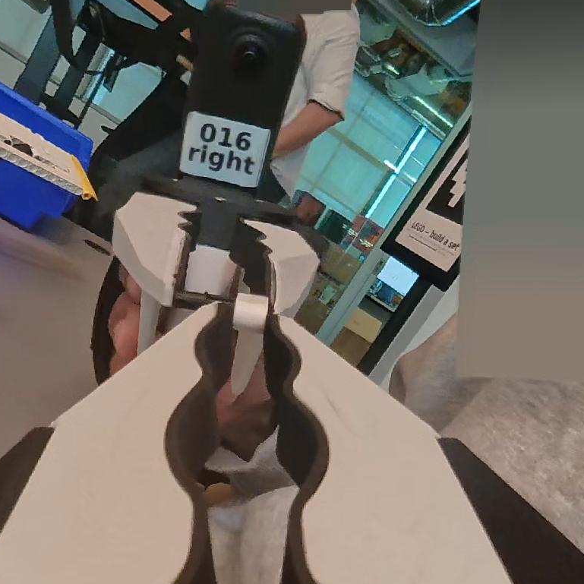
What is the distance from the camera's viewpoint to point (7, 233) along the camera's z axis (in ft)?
1.854

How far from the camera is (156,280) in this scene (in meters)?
0.164

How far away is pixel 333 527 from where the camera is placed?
76 mm

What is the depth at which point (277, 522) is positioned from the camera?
252 millimetres

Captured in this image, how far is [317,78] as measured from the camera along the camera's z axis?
2.259 metres

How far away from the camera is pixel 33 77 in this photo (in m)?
1.789
